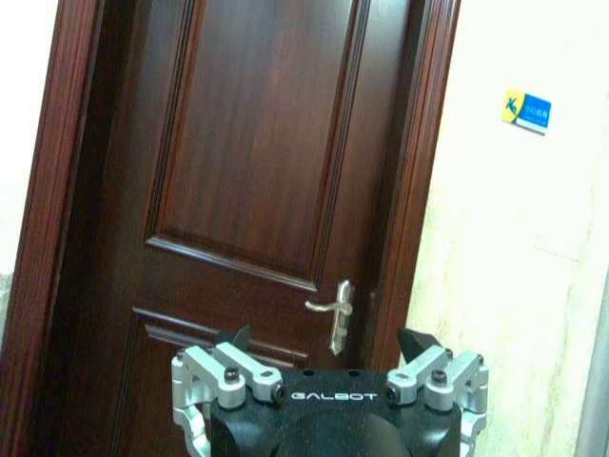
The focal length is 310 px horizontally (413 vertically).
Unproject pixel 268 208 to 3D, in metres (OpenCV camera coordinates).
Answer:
(-0.100, -0.044, 0.755)

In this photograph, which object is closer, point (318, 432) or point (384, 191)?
point (318, 432)

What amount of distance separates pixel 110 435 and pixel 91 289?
0.259 m

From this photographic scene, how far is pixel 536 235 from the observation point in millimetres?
720

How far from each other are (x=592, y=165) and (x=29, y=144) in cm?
124.2

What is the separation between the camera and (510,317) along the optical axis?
0.713 meters

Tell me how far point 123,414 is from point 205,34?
0.699m

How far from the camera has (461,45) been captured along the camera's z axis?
2.320 ft

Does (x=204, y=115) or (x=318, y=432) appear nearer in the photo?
(x=318, y=432)

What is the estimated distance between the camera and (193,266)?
2.397 ft

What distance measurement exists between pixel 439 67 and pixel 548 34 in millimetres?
290

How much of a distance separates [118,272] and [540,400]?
1.007 metres

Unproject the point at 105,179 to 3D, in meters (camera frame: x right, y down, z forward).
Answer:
(-0.468, -0.089, 0.701)

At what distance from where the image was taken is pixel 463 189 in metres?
0.705

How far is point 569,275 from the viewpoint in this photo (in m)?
0.727

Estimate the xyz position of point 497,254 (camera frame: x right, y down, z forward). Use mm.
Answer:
(432, 40, 711)

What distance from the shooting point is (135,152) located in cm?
71.7

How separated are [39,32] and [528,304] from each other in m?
1.141

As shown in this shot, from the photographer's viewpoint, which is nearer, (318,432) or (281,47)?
(318,432)

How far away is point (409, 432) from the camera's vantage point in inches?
4.33

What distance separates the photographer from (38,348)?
603mm
